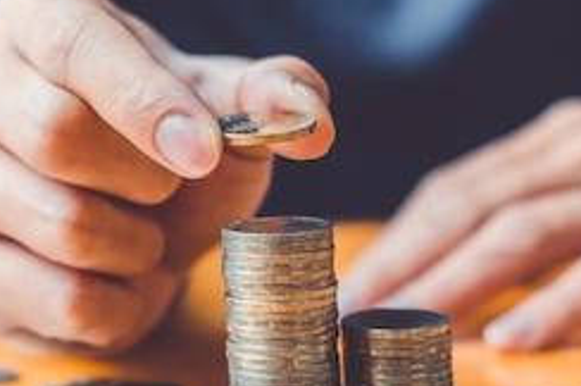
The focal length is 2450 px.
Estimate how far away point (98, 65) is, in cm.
69.8
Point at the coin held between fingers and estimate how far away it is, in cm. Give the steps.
Location: (265, 127)
Edges: (220, 132), (315, 125)
Apparent size = sqrt((315 - 220)^2 + (132 - 125)^2) = 95 px
Physical size ≈ 2.7 cm
Distance = focal length * physical size / apparent size = 2450 * 2.7 / 95 = 69.6 cm
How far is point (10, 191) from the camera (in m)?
0.754
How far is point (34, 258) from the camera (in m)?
0.773
